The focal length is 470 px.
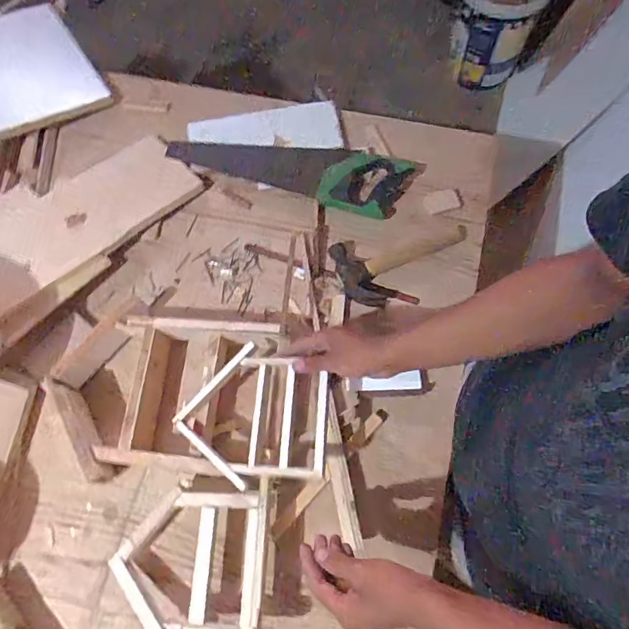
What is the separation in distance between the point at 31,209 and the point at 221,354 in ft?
1.539

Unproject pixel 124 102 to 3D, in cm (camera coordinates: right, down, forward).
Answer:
(-38.5, -42.9, 94.4)

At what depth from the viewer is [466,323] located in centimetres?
55.0

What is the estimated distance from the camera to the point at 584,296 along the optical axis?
0.481m

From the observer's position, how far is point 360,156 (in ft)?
2.792

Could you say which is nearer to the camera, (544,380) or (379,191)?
(544,380)

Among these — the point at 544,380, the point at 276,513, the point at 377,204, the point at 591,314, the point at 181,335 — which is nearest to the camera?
the point at 591,314

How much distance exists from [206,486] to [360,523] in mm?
221

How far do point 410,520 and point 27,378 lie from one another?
0.611m

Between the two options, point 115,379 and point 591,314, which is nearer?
point 591,314

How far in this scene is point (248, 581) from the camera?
577mm

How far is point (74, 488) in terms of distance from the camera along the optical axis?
0.694m

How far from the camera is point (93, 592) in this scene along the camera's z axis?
2.099 feet

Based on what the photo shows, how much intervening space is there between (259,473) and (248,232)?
1.380 feet

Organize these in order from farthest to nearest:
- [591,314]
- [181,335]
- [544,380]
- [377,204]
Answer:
[377,204]
[181,335]
[544,380]
[591,314]

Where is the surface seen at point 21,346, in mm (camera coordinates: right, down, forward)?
(-453, 50, 723)

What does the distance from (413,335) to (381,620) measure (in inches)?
11.83

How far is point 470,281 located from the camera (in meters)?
0.771

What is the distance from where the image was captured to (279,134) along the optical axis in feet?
2.911

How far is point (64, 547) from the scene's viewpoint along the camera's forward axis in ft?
2.158

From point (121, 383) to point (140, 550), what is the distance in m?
0.241

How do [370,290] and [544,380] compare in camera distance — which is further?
[370,290]

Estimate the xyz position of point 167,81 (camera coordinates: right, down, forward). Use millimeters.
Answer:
(-307, -484, 972)
